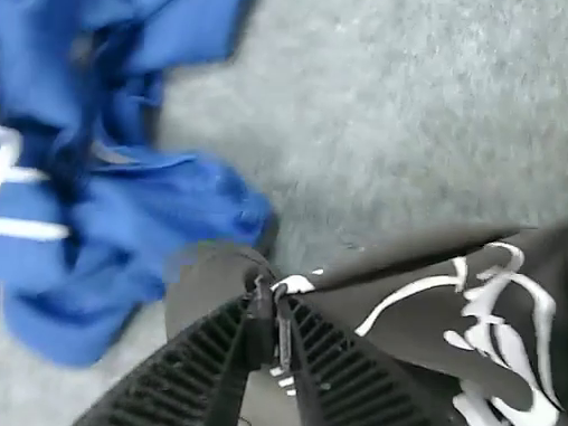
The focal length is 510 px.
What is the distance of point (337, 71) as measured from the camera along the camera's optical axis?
0.218m

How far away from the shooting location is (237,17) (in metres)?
0.210

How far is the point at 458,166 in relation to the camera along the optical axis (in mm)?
222

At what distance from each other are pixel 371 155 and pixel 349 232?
35 millimetres

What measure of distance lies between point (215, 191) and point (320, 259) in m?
0.058

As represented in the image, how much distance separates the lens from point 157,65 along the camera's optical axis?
0.701 ft

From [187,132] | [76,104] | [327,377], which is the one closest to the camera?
[327,377]

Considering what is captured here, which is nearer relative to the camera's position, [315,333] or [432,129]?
[315,333]

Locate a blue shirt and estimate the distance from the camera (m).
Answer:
(116,224), 0.190 m

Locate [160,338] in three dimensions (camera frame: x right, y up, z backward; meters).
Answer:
(-0.056, -0.057, -0.234)

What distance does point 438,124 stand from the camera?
0.220m

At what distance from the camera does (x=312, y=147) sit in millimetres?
222

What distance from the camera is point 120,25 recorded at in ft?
0.686

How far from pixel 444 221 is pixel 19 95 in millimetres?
178

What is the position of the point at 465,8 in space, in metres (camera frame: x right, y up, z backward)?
(0.077, 0.086, -0.213)

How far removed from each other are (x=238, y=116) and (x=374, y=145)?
0.198ft

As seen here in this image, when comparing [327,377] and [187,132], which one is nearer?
[327,377]

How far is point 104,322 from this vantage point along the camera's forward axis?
216mm
